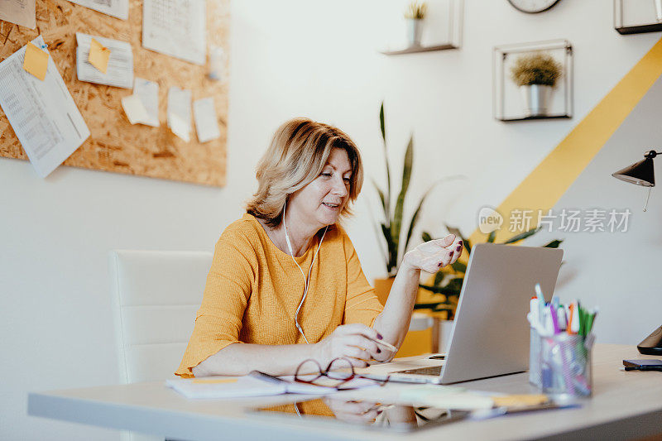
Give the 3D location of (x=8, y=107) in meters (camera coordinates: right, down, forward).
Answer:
(-1.07, -0.37, 2.30)

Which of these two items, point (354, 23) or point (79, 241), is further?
point (354, 23)

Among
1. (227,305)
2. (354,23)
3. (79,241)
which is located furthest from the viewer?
(354,23)

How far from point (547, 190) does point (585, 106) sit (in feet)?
1.36

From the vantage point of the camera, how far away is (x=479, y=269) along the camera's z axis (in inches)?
48.6

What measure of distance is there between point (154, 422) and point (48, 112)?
1.76m

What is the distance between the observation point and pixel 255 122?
347 cm

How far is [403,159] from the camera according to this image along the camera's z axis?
3.59 meters

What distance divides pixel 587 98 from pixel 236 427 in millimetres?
2710

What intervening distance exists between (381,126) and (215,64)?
81cm

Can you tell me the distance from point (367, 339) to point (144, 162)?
178 cm

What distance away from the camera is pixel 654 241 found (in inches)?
118

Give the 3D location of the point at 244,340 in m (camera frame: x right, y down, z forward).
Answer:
(-0.21, 0.30, 1.72)

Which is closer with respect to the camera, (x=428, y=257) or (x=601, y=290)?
(x=428, y=257)

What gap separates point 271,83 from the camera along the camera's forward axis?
11.7ft

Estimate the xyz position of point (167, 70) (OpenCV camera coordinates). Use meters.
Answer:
(-0.69, -0.63, 2.93)

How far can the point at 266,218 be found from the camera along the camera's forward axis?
1896 mm

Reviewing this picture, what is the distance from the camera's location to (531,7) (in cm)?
324

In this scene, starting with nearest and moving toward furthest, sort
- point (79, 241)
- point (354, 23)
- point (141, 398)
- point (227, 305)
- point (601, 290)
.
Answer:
point (141, 398)
point (227, 305)
point (79, 241)
point (601, 290)
point (354, 23)

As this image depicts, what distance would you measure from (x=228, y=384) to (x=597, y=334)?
233cm

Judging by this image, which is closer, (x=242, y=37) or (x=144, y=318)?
(x=144, y=318)

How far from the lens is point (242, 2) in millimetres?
3393

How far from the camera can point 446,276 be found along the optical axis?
335 cm
